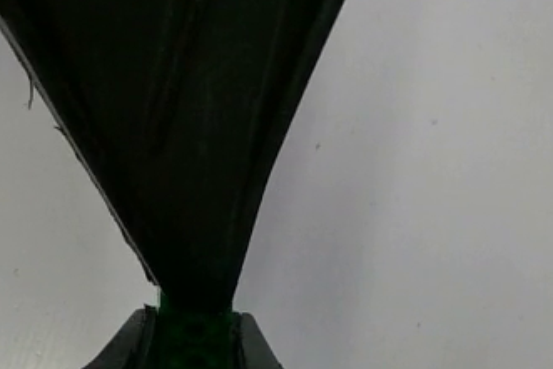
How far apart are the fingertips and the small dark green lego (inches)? From the fingertips, the distance to the small dark green lego comes to 0.4 in.
